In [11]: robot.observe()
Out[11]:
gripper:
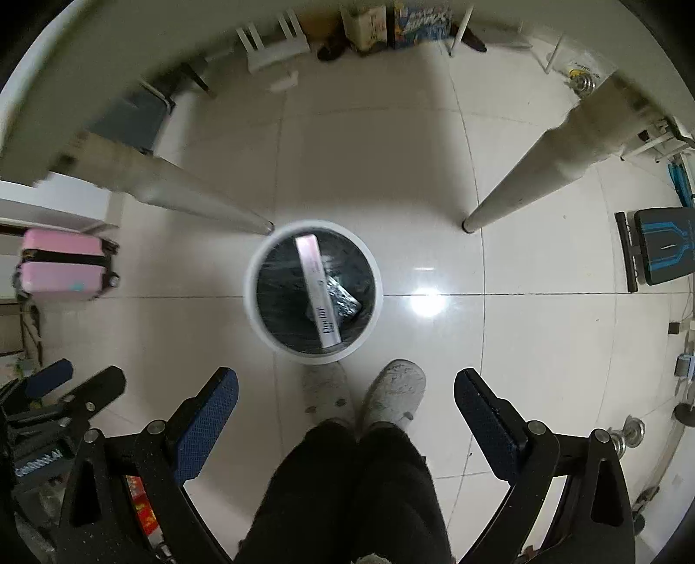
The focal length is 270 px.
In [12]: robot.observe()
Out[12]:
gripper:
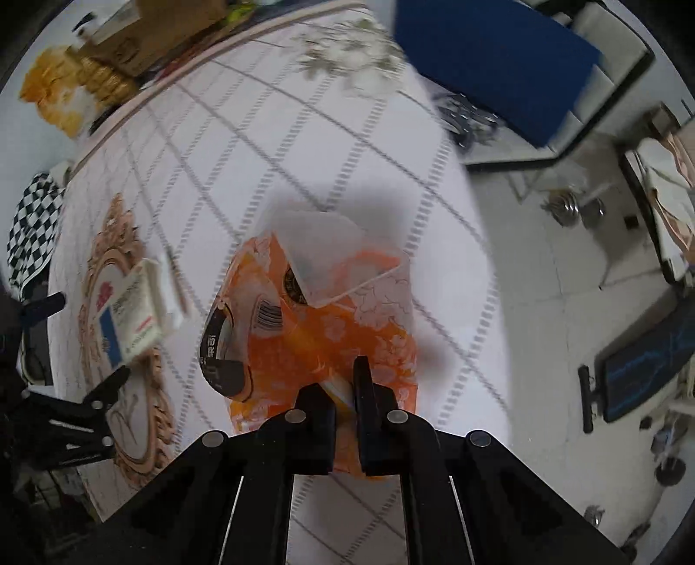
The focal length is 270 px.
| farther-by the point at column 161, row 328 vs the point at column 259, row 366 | 8.2 cm. |
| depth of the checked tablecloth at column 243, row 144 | 20.2 cm. |
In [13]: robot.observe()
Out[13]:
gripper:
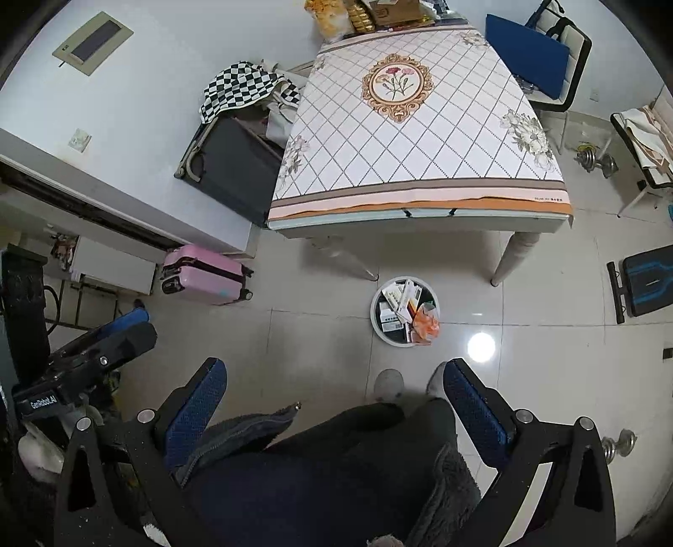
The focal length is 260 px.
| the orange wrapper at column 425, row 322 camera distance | 78.2 cm. |
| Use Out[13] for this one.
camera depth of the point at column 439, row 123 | 47.3 cm. |
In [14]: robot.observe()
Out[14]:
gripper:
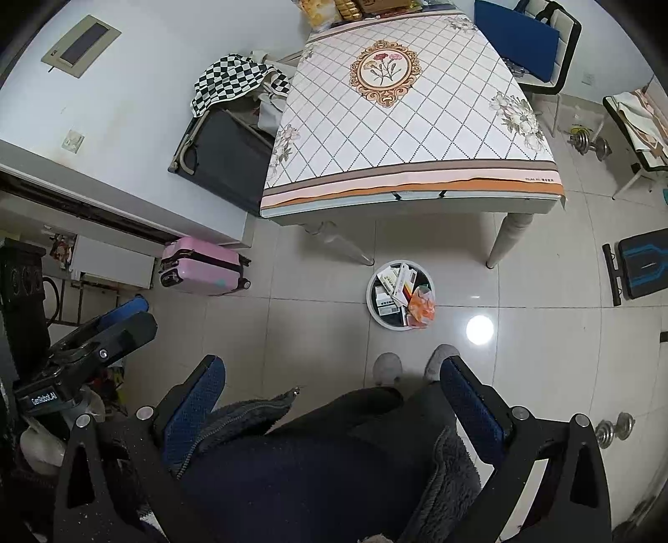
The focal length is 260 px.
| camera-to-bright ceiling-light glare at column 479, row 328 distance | 95.0 cm. |
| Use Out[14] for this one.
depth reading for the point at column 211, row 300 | 163.9 cm. |
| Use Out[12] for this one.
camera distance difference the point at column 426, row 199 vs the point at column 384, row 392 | 7.6 cm. |
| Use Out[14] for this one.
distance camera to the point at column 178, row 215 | 109.2 cm. |
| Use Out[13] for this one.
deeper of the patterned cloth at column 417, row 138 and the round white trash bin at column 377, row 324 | The round white trash bin. |
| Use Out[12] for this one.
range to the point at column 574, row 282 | 73.8 cm. |
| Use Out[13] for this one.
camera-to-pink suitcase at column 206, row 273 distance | 121.6 cm. |
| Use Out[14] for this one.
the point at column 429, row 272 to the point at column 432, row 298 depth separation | 30.7 cm. |
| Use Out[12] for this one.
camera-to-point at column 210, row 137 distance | 21.4 cm. |
